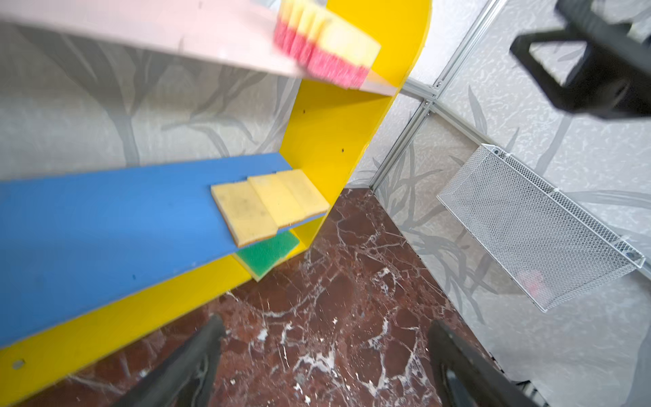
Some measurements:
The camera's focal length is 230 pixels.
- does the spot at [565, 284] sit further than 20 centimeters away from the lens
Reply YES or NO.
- YES
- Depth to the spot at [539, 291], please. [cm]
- 51.2 centimeters
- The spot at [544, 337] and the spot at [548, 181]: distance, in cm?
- 37.1 centimeters
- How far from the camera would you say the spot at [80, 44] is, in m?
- 0.361 meters
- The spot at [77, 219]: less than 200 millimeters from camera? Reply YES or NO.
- NO
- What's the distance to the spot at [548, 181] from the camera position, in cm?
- 56.5 centimeters
